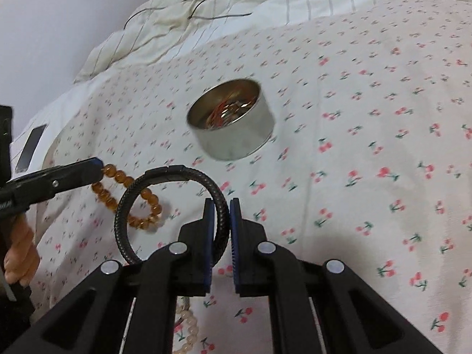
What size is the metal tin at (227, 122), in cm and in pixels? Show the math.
Real span: about 8.7 cm
Endpoints: (196, 138), (266, 103)
Span in pixels = sqrt((266 - 196)^2 + (138 - 103)^2) = 78 px
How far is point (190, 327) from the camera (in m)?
0.141
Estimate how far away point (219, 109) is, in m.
0.288
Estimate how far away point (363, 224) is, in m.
0.125
